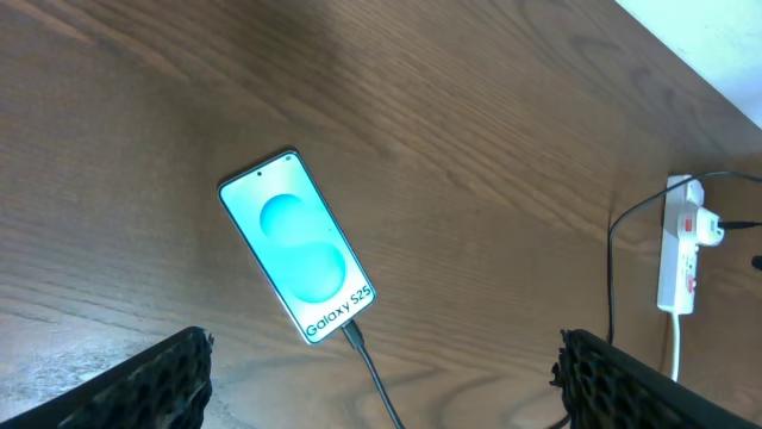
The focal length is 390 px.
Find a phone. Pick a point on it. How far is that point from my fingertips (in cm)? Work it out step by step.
Where the fingertips would meet: at (380, 352), depth ≈ 9.5 cm
Phone: at (270, 198), depth ≈ 29.8 cm
Forward = object depth − fingertip depth = 29.8 − 9.5 = 20.3 cm
Right of the fingertips ≈ -8.6 cm
Down from the fingertips ≈ -4.7 cm
Total distance = √(forward² + right² + down²) = √(20.3² + (-8.6)² + (-4.7)²) = 22.5 cm
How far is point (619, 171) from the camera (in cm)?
53.6
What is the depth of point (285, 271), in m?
0.30
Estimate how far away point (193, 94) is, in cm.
28.3
